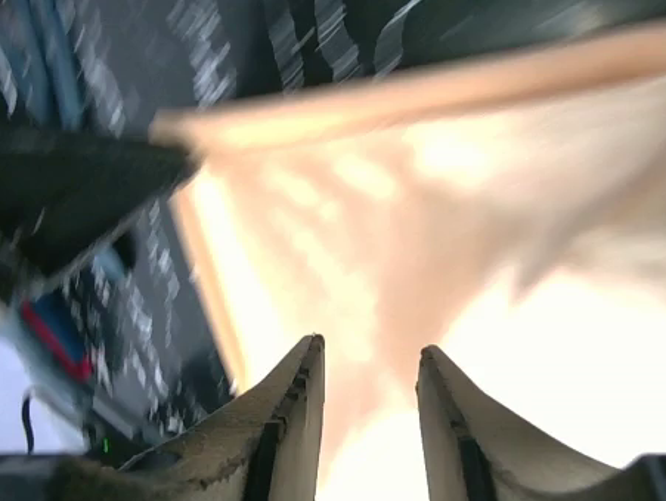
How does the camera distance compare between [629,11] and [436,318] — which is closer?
[629,11]

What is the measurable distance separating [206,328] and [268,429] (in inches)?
10.61

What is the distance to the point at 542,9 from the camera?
0.137 meters

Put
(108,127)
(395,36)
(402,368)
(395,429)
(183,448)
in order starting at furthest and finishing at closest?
(108,127) → (395,429) → (402,368) → (395,36) → (183,448)

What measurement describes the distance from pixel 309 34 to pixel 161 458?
15.5 cm

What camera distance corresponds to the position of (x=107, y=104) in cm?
31.7

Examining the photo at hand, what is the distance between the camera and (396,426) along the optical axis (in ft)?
0.801

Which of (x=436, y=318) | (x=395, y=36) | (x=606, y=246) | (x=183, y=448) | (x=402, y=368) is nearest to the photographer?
(x=183, y=448)

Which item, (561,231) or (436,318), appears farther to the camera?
(436,318)

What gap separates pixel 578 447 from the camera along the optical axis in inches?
7.14

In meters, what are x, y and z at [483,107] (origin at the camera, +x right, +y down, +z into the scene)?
(0.040, -0.038, 0.155)

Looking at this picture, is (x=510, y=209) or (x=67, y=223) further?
(x=67, y=223)

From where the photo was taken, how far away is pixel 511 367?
0.606 ft

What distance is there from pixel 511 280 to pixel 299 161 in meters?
0.095

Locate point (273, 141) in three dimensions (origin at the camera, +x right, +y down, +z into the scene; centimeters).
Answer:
(-2.3, -4.2, 22.8)

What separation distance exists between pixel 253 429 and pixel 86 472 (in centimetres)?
5.4

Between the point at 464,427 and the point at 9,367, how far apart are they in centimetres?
86.7

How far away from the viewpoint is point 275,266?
262 mm

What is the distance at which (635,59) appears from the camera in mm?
124

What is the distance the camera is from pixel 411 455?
246 mm

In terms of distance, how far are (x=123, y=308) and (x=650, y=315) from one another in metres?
0.375

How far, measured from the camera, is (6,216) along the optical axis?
0.228 metres

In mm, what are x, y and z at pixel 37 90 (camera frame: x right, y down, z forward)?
(-177, -95, 362)
